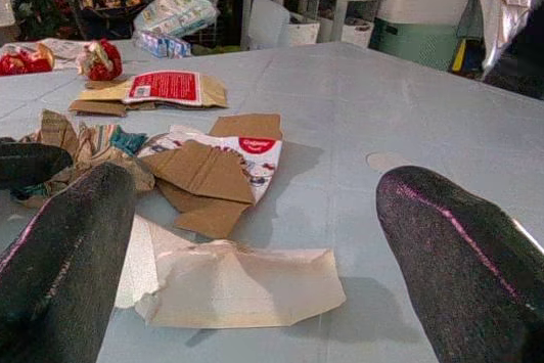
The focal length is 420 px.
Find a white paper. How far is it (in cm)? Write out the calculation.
Position in the image: (180, 282)
Opposite edges: (225, 327), (240, 245)
Size in pixels = √((240 − 225)² + (327 − 245)²) = 83 px
True size ≈ 4.6 cm
Distance from the camera = focal length × true size / size in pixels = 420 × 4.6 / 83 = 23.3 cm
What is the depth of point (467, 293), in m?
0.069
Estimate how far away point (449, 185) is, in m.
0.083
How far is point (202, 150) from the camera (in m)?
0.354
